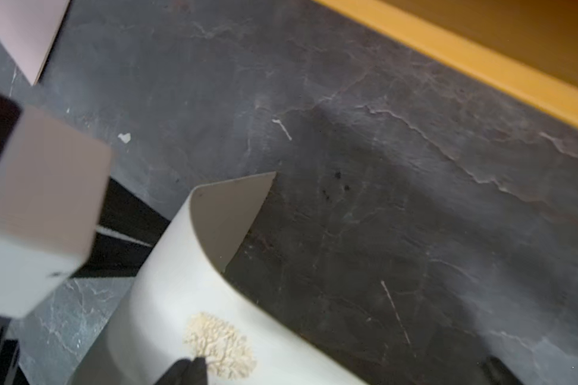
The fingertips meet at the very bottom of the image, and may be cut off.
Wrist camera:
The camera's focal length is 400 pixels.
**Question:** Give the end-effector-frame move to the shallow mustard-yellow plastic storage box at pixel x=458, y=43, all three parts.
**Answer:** 1.0in right, 2.7in up, 0.9in forward.

